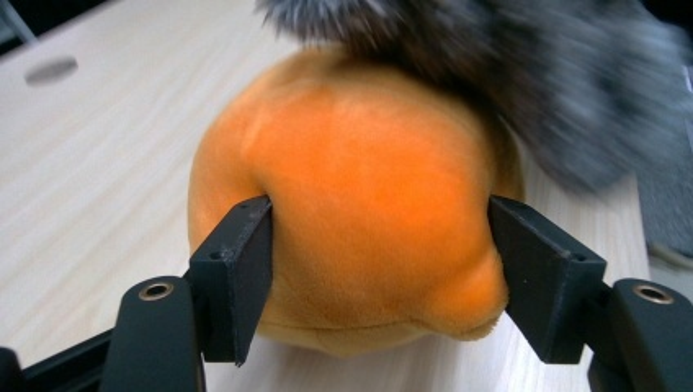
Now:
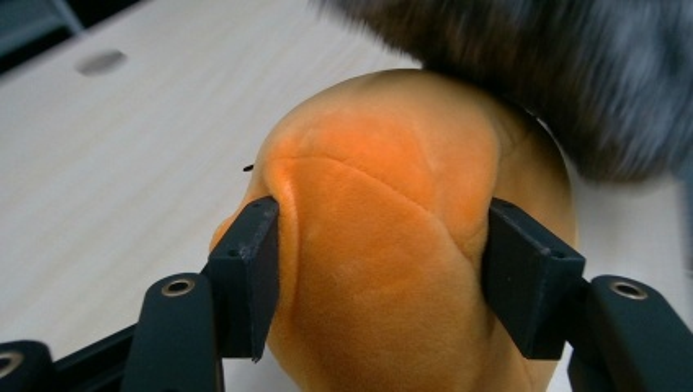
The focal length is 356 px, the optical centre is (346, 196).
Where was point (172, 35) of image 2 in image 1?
[130, 41]
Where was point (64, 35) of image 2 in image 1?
[16, 43]
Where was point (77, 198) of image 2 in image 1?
[21, 213]
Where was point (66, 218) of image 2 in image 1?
[7, 235]
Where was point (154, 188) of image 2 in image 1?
[107, 199]
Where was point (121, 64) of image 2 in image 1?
[72, 73]
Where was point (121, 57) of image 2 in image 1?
[73, 66]
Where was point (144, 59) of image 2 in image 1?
[99, 66]
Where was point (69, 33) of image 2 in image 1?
[21, 41]
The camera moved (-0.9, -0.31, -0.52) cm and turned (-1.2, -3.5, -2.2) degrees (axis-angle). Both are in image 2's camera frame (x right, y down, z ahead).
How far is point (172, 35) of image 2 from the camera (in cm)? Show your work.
Same point in image 1: (130, 41)
Lens distortion: small
With the camera's turn undone = (130, 41) rotated by (1.2, 3.5, 2.2) degrees = (163, 30)
Disparity in x = 163 − 172 = -9 px, too small to triangulate
Depth ≈ 41.0 cm
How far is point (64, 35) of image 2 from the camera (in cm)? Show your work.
Same point in image 1: (16, 43)
Lens distortion: small
With the camera's turn undone = (16, 43) rotated by (1.2, 3.5, 2.2) degrees = (57, 31)
Disparity in x = 57 − 64 = -7 px, too small to triangulate
Depth ≈ 166.4 cm
